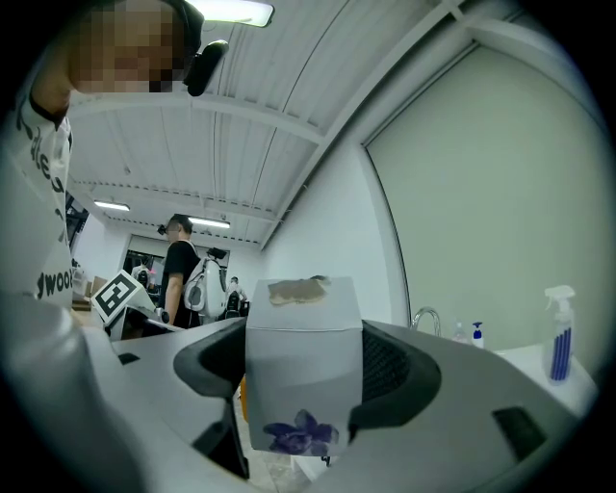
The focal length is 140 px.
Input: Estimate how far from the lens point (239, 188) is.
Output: It's 2.33 m away.
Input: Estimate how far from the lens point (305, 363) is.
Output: It's 0.07 m away.
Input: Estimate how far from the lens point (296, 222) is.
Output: It's 2.26 m away.
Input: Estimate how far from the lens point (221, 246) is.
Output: It's 4.02 m away.
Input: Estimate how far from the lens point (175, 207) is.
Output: It's 2.59 m away.
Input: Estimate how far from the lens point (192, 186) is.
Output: It's 2.14 m away.
